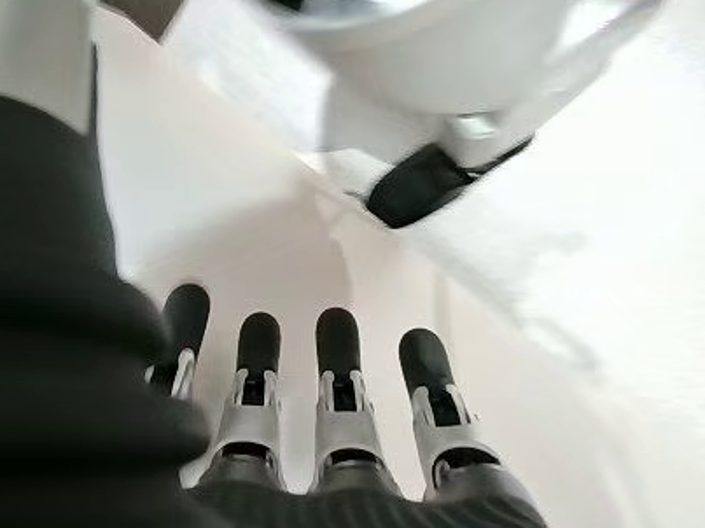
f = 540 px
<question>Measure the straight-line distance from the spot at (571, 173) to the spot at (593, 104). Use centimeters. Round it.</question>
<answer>7</answer>
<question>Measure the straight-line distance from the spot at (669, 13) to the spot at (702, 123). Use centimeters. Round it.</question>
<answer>11</answer>
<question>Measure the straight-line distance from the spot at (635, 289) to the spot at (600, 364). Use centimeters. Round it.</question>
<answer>8</answer>
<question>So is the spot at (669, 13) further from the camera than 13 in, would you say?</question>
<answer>Yes</answer>
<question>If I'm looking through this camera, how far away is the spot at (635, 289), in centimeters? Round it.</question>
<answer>60</answer>
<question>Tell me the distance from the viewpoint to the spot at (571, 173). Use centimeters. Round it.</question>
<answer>59</answer>
